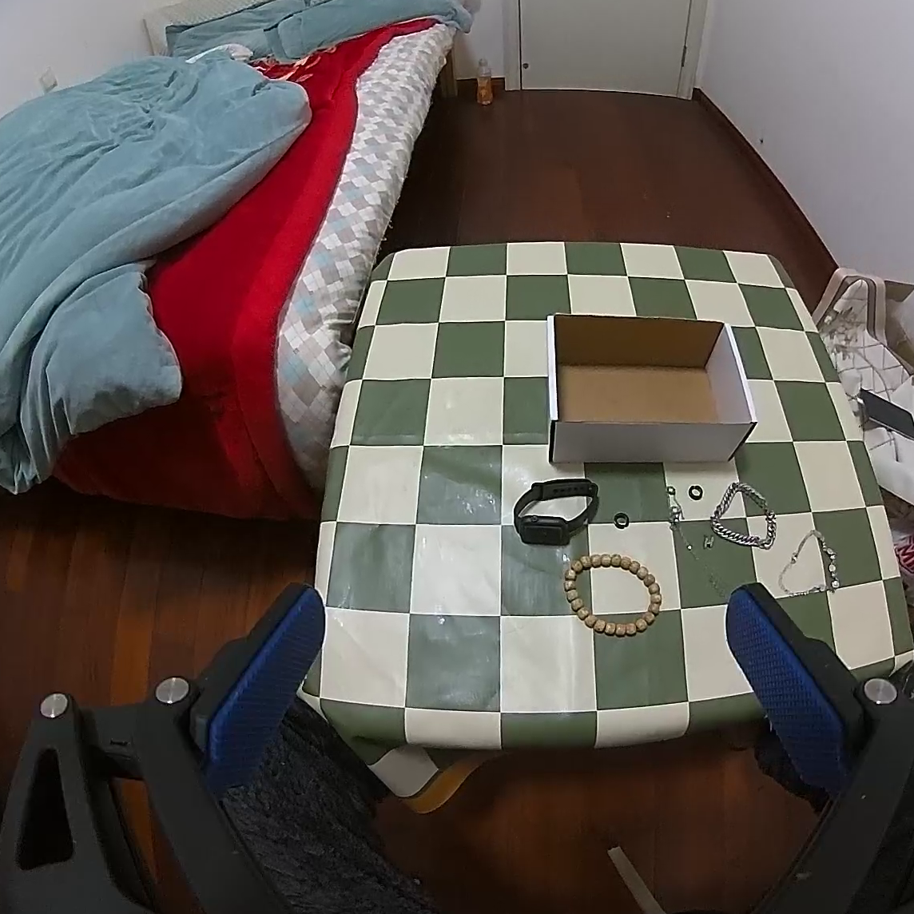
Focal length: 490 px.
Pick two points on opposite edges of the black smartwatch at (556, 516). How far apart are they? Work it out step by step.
Real span ≈ 5.9 cm
Opposite edges: (556, 479), (556, 545)
Span in pixels = 545 - 479 = 66 px
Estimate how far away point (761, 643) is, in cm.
9.0
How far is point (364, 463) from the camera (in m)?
0.455
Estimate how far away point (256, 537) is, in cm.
87.9
